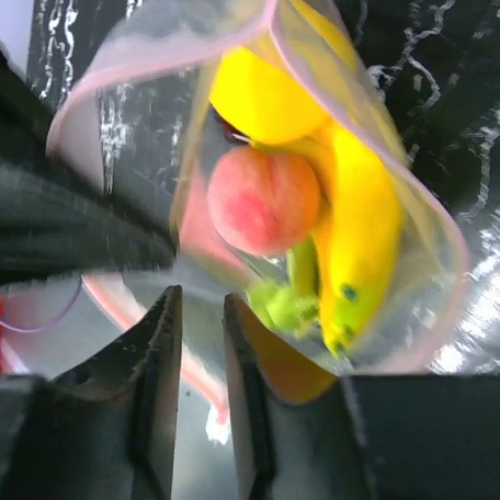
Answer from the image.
> The point at <265, 94> - right of the hand or not? (yes/no)
Yes.
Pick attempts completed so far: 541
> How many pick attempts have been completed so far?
So far, 541 pick attempts have been completed.
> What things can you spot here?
Mesh bag, peach, bananas, other yellow and green items, black gripper, marbled surface
> Along the approach direction, how far must the gripper still advance to reach the point at <265, 94>?
About 4.7 inches.
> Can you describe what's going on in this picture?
A dark gripper is reaching toward an open, see-through mesh bag with fruit inside. The bag rests on a black surface with white, marble-like veins, and the view is slightly blurry.
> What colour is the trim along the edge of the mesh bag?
Pale pink
